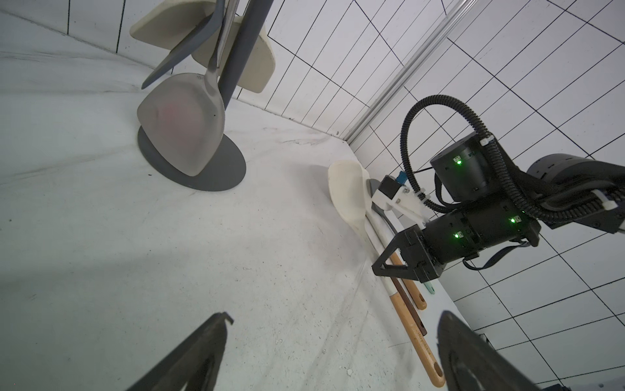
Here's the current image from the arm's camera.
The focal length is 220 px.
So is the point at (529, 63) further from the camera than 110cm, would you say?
No.
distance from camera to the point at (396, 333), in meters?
0.371
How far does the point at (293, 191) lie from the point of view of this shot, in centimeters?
42.3
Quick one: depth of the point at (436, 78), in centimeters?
67.7
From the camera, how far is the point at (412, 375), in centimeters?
33.9
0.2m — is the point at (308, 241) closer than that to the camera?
No.
